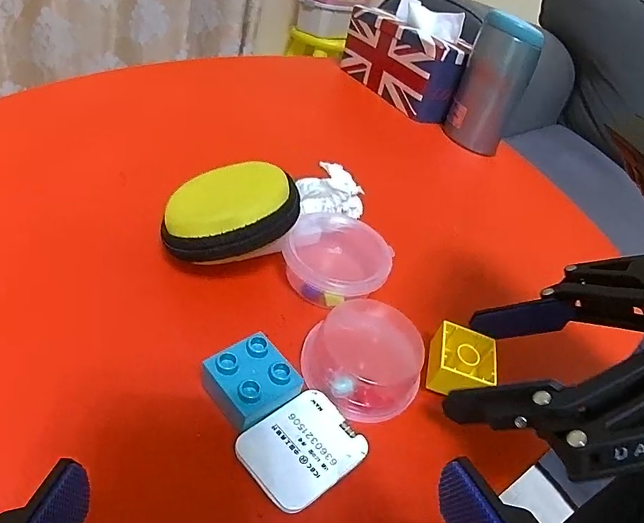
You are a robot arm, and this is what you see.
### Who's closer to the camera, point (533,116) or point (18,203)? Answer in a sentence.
From the camera's viewpoint, the closer of point (533,116) and point (18,203) is point (18,203).

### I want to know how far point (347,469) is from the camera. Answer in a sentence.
From where the picture was taken, point (347,469) is about 16.1 cm away.

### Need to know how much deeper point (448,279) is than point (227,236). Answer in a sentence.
Compared with point (227,236), point (448,279) is farther from the lens by 7.4 cm.

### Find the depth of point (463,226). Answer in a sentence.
The distance from the camera to point (463,226) is 32.9 cm.

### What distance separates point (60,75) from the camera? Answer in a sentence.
The range from the camera to point (60,75) is 94.7 cm.

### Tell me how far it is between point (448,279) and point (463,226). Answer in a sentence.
Measured in 3D, the distance from point (448,279) to point (463,226) is 7.3 cm.

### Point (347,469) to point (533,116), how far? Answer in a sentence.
A string stretched from point (347,469) to point (533,116) would measure 79.2 cm.

